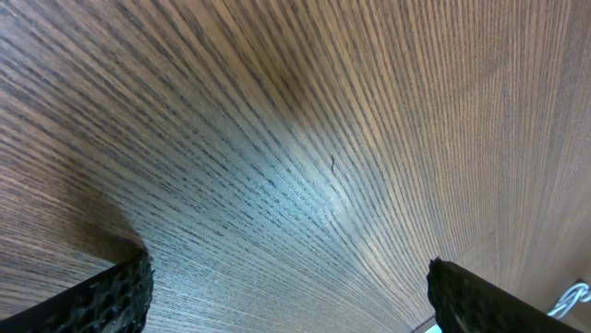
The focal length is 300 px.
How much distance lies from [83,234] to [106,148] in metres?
0.03

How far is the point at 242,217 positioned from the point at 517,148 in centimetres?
16.7

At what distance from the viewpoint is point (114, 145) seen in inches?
2.90

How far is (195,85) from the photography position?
2.93 inches

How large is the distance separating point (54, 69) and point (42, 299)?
2.77 inches

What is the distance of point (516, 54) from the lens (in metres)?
0.12

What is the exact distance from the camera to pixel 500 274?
1.080 feet

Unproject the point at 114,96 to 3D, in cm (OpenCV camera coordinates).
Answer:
(-4.2, -1.6, 6.8)

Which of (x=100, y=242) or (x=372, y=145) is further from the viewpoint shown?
(x=372, y=145)

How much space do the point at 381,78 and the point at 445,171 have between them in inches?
3.03

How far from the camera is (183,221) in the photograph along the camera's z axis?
9.6 cm

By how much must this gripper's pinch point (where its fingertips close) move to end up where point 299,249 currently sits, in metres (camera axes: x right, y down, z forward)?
(0.002, 0.002, 0.036)

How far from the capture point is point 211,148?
8.6cm

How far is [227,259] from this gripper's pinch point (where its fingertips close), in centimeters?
3.2

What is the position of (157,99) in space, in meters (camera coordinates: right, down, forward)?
(-0.034, -0.017, 0.072)

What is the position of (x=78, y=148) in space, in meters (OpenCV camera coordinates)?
(-0.052, -0.005, 0.070)

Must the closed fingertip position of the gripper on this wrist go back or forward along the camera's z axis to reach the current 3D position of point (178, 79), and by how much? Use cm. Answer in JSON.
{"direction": "back", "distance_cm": 2.3}

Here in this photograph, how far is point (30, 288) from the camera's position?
85 mm

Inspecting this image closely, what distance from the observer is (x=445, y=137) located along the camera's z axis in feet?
0.44

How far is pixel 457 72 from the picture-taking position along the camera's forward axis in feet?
0.38

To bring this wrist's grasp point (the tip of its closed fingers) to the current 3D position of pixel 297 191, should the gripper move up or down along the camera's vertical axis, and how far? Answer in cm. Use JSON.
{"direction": "up", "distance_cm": 2.5}

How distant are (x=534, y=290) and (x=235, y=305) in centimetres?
58.3

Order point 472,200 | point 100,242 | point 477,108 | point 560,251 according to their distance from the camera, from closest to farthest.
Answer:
point 100,242 < point 477,108 < point 472,200 < point 560,251

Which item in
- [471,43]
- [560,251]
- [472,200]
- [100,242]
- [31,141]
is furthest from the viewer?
[560,251]

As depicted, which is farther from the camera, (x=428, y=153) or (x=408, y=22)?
(x=428, y=153)

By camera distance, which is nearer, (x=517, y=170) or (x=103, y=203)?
(x=103, y=203)

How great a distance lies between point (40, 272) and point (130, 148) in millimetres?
46
